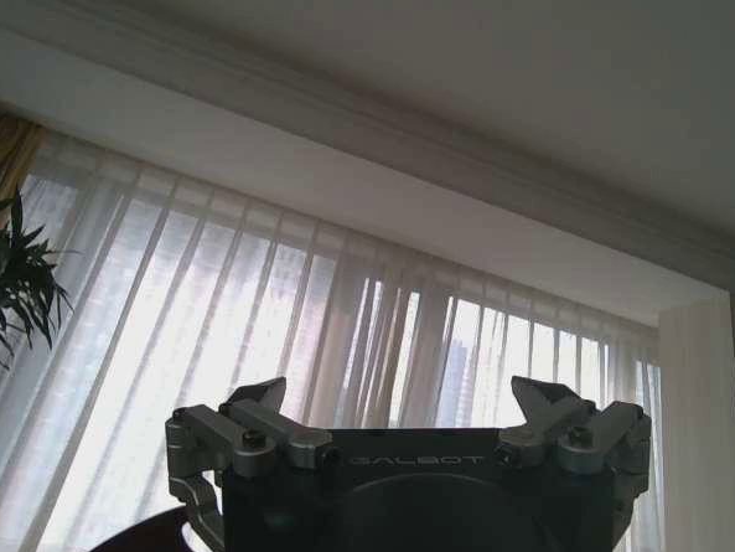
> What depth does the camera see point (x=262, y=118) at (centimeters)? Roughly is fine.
182 cm
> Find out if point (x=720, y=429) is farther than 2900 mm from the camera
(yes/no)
No
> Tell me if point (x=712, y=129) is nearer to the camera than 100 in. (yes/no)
Yes
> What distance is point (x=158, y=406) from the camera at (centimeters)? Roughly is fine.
222 cm
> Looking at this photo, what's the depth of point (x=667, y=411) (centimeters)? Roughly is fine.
234 cm
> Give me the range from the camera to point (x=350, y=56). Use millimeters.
1742 mm
